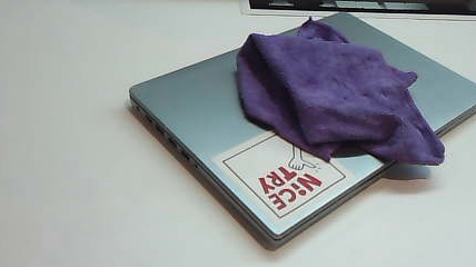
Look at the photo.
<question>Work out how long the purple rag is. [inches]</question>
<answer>8.9</answer>
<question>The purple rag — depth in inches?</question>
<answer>19.1</answer>
